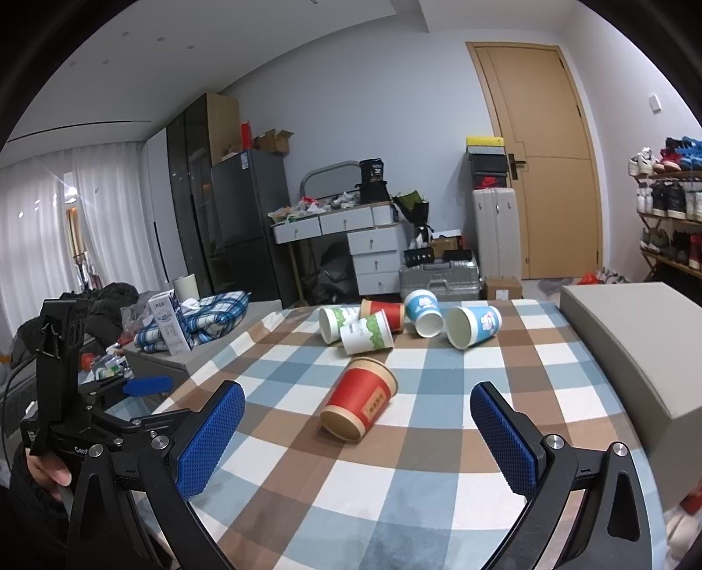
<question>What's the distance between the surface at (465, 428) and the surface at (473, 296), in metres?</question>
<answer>1.291 metres</answer>
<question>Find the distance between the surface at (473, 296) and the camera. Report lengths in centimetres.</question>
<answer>143.0 centimetres</answer>
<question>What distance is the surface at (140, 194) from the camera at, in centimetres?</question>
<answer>228.0 centimetres</answer>
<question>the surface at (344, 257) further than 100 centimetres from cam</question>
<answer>yes</answer>
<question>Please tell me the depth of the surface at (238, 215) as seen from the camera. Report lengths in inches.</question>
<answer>79.7 inches</answer>
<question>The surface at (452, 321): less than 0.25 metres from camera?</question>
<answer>no</answer>
